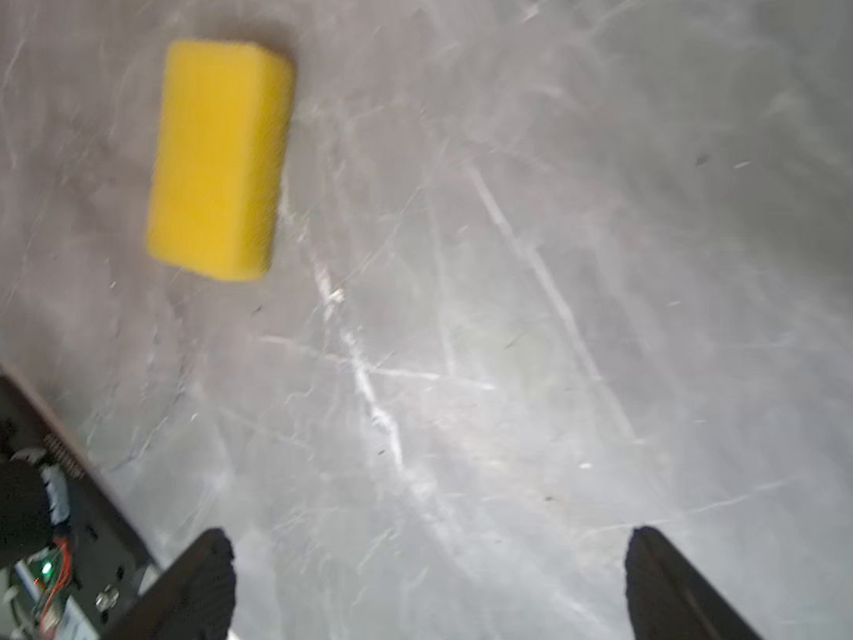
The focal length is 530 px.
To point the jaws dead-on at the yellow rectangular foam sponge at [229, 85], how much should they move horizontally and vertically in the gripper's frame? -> left by 3.8 inches, then up by 1.6 inches
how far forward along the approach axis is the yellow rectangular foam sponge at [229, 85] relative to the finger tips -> about 8.4 inches
